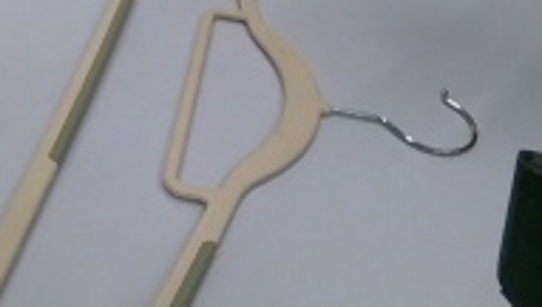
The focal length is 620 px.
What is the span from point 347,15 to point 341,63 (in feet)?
0.176

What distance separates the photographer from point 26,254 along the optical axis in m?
0.231

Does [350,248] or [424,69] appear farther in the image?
[424,69]

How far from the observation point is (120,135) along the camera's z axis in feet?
0.943

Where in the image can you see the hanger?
[140, 189]

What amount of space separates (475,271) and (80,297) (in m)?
0.161

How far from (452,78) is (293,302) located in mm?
189

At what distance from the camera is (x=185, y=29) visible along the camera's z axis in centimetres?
36.0

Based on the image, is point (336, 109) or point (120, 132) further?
point (336, 109)

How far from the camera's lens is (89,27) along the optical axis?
345 mm

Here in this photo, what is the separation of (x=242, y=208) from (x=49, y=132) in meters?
0.096

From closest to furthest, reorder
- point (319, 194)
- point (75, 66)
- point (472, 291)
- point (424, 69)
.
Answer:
point (472, 291), point (319, 194), point (75, 66), point (424, 69)

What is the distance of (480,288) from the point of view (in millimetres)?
265

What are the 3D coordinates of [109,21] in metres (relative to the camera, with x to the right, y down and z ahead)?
(-0.094, -0.076, 0.346)

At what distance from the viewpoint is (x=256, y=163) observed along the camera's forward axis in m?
0.287

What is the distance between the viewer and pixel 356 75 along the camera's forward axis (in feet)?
1.172

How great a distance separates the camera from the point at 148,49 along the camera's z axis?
1.117 feet

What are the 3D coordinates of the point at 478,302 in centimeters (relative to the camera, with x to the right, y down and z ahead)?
(8.0, 5.9, 25.9)
